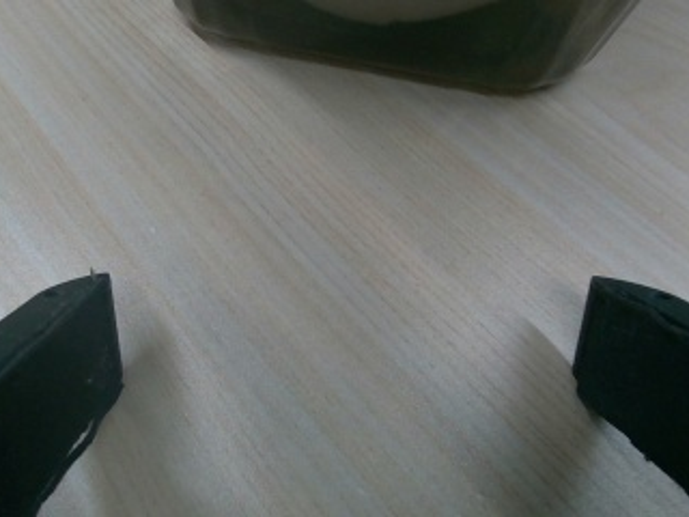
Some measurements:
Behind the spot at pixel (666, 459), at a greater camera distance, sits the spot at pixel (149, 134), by 5 cm.
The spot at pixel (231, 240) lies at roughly 11 cm from the camera.
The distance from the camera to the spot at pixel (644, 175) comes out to 13 cm.
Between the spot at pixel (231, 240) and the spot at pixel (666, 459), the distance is 9 cm.
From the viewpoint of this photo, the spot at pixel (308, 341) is 10 cm away.
